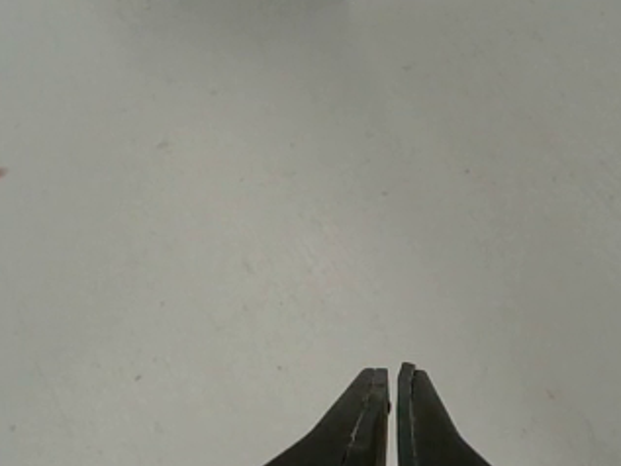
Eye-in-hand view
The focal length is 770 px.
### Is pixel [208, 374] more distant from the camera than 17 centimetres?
yes

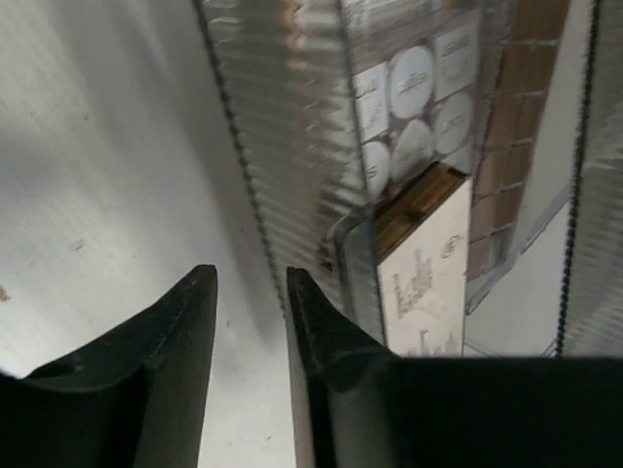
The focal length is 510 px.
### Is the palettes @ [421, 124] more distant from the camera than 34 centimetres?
no

